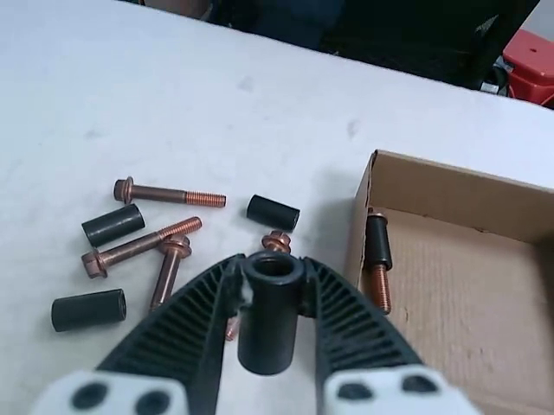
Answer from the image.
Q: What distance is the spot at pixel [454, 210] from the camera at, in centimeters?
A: About 28.1 cm.
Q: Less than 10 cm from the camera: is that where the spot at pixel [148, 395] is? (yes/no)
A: Yes.
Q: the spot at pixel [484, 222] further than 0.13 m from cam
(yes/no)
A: Yes.
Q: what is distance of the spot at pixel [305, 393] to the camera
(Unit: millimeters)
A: The camera is 211 mm from the spot at pixel [305, 393].
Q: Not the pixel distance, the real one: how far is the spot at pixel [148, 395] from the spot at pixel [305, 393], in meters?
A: Approximately 0.158 m.
